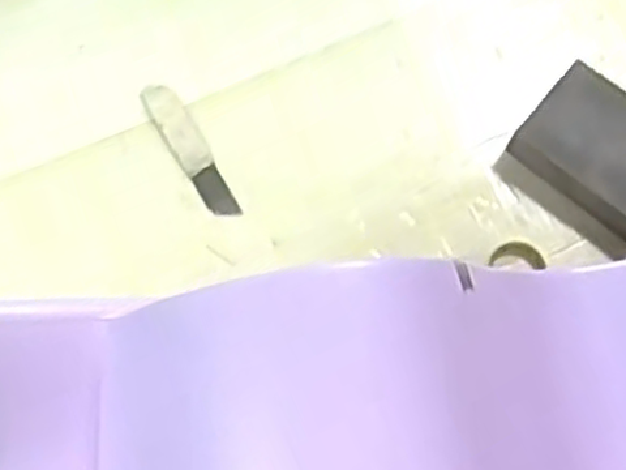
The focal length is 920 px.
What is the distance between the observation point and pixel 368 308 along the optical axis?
0.657 feet

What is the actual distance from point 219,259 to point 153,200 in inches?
2.24

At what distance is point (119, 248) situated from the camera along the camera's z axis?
549 mm

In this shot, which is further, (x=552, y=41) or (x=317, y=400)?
(x=552, y=41)

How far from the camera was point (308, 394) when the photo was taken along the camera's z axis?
19.7cm

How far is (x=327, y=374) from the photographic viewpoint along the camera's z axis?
197 millimetres

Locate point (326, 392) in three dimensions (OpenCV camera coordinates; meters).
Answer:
(0.003, 0.034, 0.197)

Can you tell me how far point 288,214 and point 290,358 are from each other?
365 mm

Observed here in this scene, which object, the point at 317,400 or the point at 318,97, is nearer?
the point at 317,400

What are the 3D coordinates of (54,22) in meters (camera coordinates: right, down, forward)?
(-0.170, -0.139, 0.610)

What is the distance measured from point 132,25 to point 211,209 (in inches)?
5.52

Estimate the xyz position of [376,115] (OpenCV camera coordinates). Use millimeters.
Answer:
(40, -75, 584)

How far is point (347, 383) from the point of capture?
0.197 meters

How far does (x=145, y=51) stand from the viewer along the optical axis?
0.598 meters

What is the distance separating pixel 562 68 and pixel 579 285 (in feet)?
1.257

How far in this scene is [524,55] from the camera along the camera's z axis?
60.1 cm

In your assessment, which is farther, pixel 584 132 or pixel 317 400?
pixel 584 132

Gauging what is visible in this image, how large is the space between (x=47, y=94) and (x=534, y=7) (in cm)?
32.1

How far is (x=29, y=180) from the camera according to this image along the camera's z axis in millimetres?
568

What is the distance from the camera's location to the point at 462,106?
1.926 ft

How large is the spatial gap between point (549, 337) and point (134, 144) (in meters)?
0.394
